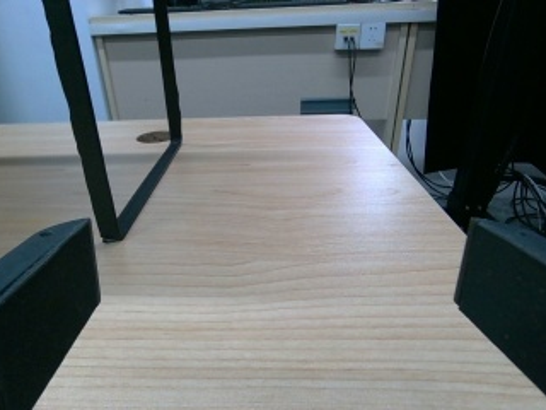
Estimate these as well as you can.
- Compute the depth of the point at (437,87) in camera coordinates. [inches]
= 47.3
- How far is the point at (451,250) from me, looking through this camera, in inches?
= 8.4
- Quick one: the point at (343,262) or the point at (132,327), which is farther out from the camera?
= point at (343,262)
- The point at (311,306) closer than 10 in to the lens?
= Yes
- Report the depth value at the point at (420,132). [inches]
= 61.5
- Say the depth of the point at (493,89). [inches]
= 43.9
